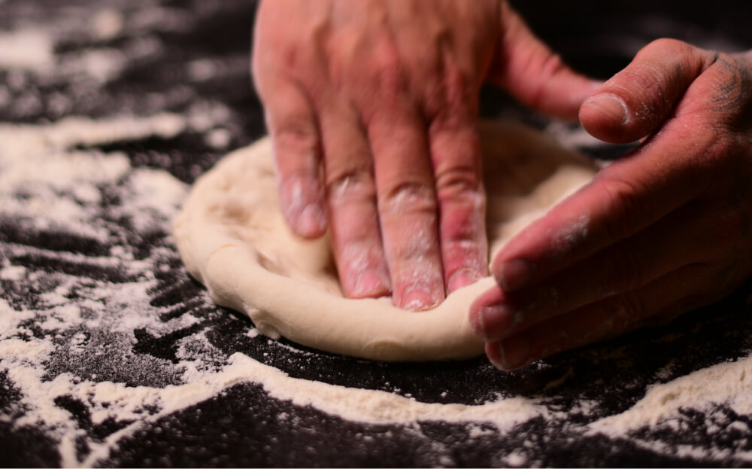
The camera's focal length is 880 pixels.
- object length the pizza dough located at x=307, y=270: 0.20 m.
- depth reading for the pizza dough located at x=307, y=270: 0.42 m.
